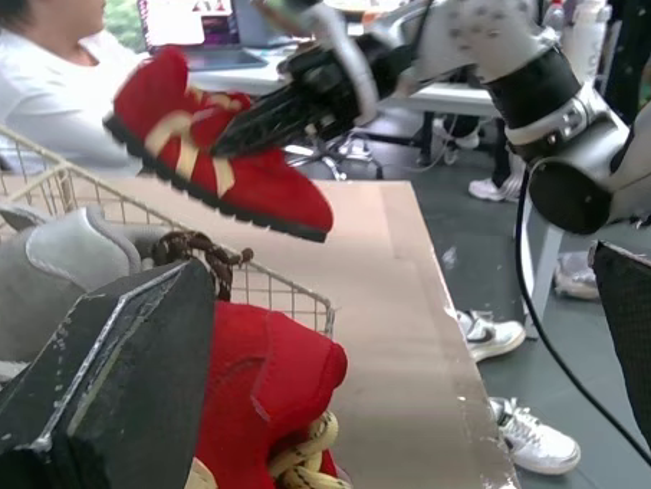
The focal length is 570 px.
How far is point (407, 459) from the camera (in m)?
0.34
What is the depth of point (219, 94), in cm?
35.1
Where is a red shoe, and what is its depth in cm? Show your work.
Position in the image: (164, 120)
Opposite edges: (125, 83), (331, 224)
Apparent size = √((331 - 125)² + (224 - 83)²) = 250 px
Physical size ≈ 14.7 cm
Depth = focal length · physical size / apparent size = 570 · 14.7 / 250 = 33.5 cm
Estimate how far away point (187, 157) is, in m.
0.33
